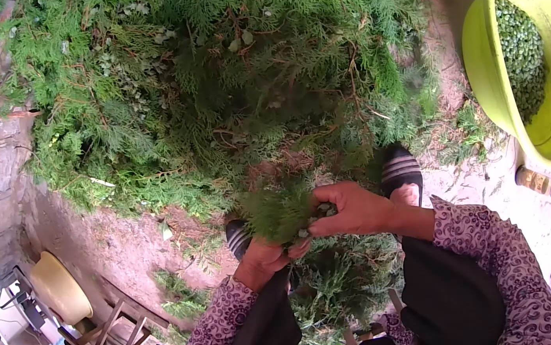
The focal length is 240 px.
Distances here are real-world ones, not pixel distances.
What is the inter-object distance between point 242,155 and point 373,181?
0.930 ft

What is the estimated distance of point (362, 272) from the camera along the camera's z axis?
53.6cm

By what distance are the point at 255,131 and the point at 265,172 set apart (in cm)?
12.0

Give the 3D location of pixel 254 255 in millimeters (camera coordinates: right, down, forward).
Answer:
(-31, 121, 340)

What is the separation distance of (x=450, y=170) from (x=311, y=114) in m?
0.364

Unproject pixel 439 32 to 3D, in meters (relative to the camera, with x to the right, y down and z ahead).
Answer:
(0.367, -0.307, 0.377)

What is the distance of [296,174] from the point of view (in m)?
0.501

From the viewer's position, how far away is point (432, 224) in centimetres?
25.3

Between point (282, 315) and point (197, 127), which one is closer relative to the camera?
point (282, 315)

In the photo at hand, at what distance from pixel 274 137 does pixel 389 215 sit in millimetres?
275

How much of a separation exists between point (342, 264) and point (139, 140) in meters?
0.528

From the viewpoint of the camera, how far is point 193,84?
1.076ft

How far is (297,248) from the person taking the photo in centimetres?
32.9

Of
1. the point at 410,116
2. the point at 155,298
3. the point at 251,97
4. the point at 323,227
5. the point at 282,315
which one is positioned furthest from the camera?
the point at 155,298

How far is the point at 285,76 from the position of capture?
291 mm

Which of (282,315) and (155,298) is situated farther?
(155,298)

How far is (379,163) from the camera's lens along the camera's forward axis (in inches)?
18.73

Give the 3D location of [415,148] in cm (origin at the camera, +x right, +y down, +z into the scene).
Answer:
(30.4, -4.9, 46.1)

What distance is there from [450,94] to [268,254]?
0.503m

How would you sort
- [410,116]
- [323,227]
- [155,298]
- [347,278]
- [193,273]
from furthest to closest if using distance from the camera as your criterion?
[155,298] > [193,273] > [347,278] > [410,116] > [323,227]

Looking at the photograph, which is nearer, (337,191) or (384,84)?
(337,191)

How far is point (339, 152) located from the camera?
0.485m

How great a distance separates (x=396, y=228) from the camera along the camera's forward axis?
10.44 inches
